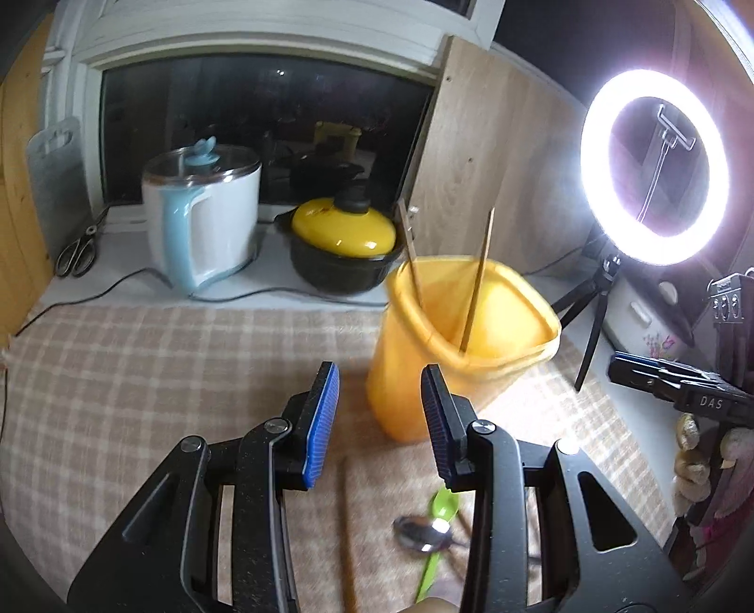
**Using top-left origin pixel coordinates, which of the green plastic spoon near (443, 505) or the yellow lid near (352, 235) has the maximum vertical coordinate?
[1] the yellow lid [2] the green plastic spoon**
2

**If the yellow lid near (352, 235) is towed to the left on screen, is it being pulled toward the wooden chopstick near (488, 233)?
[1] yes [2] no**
2

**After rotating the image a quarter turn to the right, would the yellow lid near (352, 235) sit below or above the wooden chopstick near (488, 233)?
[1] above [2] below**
1

